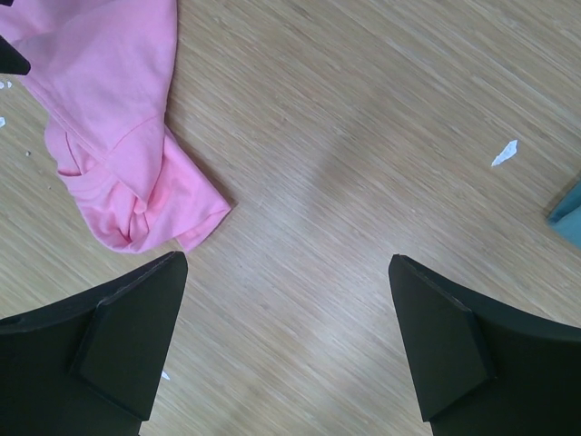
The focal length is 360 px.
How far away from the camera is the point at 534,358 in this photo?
0.201 ft

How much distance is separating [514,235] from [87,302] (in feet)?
1.157

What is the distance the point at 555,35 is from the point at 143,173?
1.265 feet

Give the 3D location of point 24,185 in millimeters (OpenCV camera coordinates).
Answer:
(-314, -37, 412)

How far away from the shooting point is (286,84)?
343mm

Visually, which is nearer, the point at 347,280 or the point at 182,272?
the point at 182,272

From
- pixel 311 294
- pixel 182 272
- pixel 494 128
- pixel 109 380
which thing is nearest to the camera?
pixel 109 380

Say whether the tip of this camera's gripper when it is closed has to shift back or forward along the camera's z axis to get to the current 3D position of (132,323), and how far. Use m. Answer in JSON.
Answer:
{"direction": "back", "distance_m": 0.048}

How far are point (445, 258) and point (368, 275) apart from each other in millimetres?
76

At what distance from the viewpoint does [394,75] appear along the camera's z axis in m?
0.325

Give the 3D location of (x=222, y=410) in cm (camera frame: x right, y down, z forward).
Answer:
(-8.1, 22.6, 41.4)

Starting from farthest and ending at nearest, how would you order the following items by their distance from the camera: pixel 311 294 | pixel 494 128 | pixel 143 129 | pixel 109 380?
pixel 311 294 → pixel 143 129 → pixel 494 128 → pixel 109 380

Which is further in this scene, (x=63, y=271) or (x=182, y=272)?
(x=63, y=271)

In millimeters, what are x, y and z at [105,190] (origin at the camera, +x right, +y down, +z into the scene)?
(-192, -28, 365)

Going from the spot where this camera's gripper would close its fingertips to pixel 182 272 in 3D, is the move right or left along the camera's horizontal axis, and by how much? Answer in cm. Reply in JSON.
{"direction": "left", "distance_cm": 4.3}

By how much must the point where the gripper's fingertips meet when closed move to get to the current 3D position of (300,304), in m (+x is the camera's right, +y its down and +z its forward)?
(0.011, 0.074, 0.227)

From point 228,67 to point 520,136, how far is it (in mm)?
280

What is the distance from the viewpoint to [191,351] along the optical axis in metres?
0.408

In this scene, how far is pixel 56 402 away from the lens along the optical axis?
7.1 centimetres

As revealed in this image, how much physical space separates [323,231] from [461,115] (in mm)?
166

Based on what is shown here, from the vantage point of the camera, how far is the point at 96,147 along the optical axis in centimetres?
34.0

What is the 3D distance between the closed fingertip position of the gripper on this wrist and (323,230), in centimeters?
21.2

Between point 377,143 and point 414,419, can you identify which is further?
point 414,419

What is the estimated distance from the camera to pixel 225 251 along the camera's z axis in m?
0.381

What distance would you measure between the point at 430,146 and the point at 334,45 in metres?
0.130

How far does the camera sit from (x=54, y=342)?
0.068 meters

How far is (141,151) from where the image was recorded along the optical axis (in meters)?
0.341
